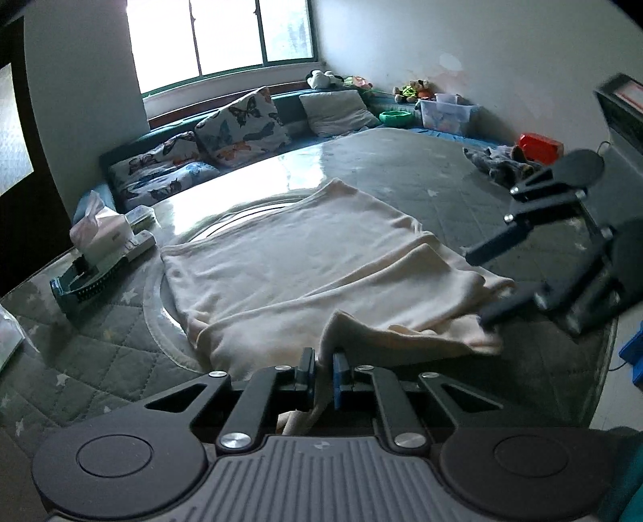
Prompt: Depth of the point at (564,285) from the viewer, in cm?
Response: 13.3 centimetres

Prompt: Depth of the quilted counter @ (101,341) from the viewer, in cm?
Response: 24.7 centimetres

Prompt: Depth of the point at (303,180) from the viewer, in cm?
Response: 50.8 centimetres

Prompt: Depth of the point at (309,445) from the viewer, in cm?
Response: 5.9 centimetres

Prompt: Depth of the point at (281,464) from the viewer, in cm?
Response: 5.3 centimetres

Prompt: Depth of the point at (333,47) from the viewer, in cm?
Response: 250.6 centimetres

